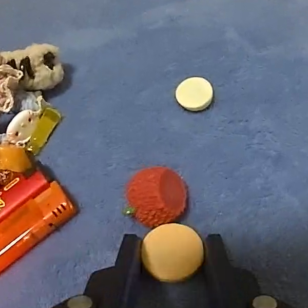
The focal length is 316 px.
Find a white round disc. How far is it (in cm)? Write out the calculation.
Position in the image: (194, 95)
Endpoints: (174, 94), (213, 94)
Apparent size = 213 − 174 = 39 px
Actual size ≈ 2.0 cm
Depth = focal length × actual size ÷ apparent size = 316 × 2.0 ÷ 39 = 16.2 cm
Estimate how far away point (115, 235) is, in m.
0.130
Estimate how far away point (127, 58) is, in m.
0.202
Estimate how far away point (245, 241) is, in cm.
11.9
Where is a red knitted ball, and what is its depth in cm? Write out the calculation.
Position in the image: (157, 198)
Endpoints: (127, 205), (187, 187)
Apparent size = √((187 − 127)² + (205 − 187)²) = 63 px
Actual size ≈ 2.6 cm
Depth = focal length × actual size ÷ apparent size = 316 × 2.6 ÷ 63 = 13.0 cm
